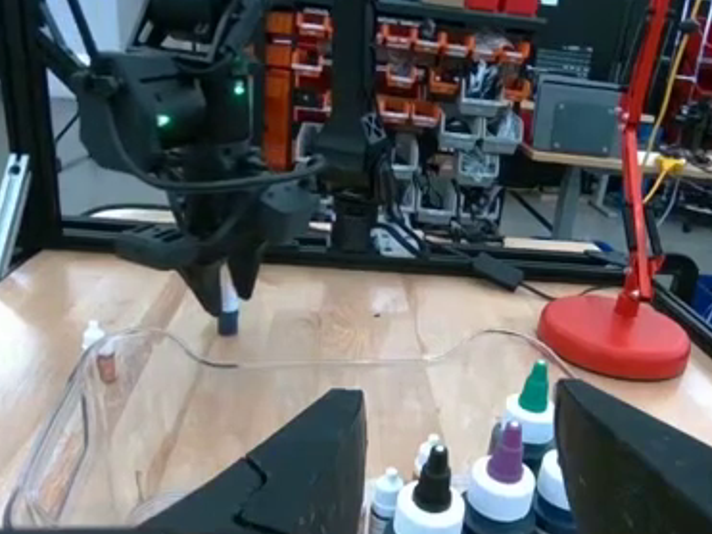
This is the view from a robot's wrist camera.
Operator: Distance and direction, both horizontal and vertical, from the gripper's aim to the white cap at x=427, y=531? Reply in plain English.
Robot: You'd go 0 cm to the left and 11 cm down.
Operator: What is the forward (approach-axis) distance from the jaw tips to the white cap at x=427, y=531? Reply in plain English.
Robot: About 10 cm.
